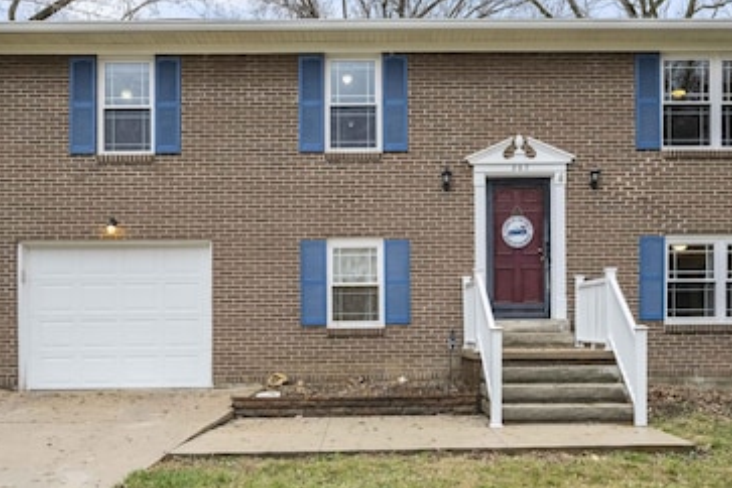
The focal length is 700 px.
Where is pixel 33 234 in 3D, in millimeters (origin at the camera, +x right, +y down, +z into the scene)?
(-4525, -92, 9951)

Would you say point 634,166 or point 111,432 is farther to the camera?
point 634,166

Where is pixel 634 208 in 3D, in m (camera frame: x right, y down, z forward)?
(3.70, -0.48, 9.58)

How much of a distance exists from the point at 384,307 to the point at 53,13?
619 inches

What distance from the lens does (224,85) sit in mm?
10062

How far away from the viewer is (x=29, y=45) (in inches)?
395

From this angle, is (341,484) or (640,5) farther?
(640,5)

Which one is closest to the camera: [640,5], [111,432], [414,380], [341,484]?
[341,484]

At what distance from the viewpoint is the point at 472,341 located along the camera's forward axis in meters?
9.04

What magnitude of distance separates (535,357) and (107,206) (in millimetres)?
6085

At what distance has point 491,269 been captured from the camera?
9686mm

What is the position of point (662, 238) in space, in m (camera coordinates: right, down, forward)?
(4.09, -0.06, 9.52)

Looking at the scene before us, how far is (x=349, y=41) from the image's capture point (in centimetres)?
990

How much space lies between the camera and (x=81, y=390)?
9.79 meters

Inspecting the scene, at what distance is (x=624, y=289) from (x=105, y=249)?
7188 mm

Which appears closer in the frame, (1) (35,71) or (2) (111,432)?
(2) (111,432)

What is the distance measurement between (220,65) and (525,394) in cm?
611

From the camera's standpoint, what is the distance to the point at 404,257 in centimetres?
965

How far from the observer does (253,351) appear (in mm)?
9686

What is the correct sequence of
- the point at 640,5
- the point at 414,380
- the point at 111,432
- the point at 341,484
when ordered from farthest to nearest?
the point at 640,5 > the point at 414,380 > the point at 111,432 > the point at 341,484

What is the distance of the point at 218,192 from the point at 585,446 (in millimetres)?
6069

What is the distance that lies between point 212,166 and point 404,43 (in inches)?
122

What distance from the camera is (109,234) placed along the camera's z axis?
32.3 feet
